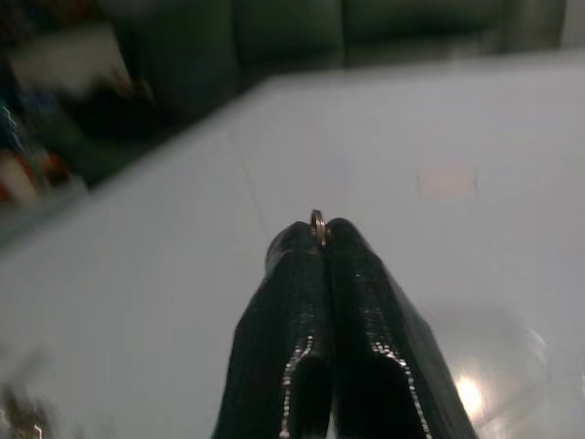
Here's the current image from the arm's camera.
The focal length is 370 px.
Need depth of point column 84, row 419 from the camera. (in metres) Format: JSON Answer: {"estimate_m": 0.174}
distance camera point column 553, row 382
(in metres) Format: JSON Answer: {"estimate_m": 0.147}
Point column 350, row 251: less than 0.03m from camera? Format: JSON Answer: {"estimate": false}
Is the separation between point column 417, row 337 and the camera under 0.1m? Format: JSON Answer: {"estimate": true}
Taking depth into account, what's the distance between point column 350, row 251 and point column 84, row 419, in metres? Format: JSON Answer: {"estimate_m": 0.172}
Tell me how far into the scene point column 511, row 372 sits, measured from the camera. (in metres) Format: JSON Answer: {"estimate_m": 0.154}
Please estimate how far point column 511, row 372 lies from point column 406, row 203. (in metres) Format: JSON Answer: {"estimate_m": 0.136}
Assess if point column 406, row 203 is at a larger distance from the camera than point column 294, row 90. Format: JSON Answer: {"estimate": false}
